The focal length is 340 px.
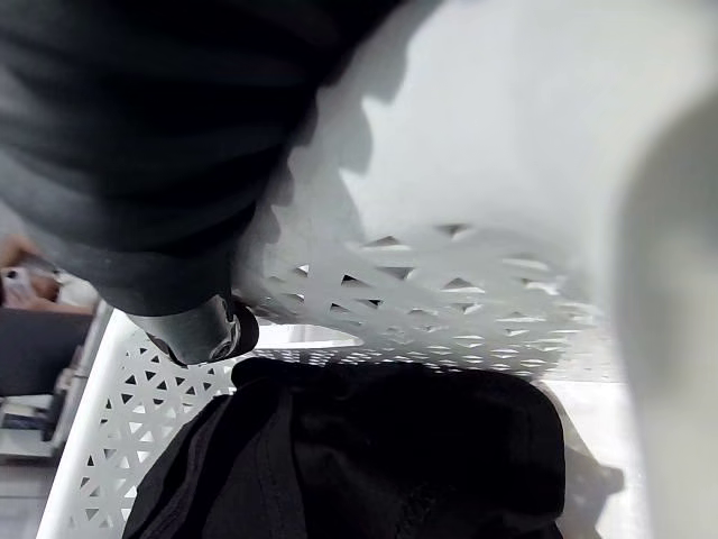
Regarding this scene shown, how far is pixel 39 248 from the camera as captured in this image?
62 mm

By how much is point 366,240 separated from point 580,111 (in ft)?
0.128

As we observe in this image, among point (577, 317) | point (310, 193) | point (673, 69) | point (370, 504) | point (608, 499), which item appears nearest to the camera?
point (673, 69)

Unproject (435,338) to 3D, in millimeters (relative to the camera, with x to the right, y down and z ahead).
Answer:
(32, 21, 125)

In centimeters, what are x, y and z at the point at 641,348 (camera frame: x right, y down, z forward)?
(5.2, 1.2, 6.0)

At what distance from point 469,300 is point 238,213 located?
0.060m

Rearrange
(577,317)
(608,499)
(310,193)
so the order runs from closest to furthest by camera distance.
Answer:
(310,193) < (577,317) < (608,499)

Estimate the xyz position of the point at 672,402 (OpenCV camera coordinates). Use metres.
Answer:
(0.057, 0.021, 0.059)

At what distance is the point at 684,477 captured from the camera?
6.0cm

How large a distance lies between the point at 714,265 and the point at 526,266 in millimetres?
27

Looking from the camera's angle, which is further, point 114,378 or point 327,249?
point 114,378

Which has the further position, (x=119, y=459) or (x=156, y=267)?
(x=119, y=459)

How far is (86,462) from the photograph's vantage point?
0.598 ft

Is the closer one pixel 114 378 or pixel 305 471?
pixel 305 471

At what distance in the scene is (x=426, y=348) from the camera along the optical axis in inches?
5.64

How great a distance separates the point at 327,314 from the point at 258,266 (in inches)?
1.21

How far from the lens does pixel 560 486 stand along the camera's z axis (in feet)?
0.498

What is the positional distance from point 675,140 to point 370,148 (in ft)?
0.126

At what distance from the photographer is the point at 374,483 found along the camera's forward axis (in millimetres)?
142

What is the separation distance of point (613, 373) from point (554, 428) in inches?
1.51

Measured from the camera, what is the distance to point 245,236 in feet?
0.249

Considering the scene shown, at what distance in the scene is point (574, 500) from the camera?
17.3 centimetres

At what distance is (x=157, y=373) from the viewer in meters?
0.211
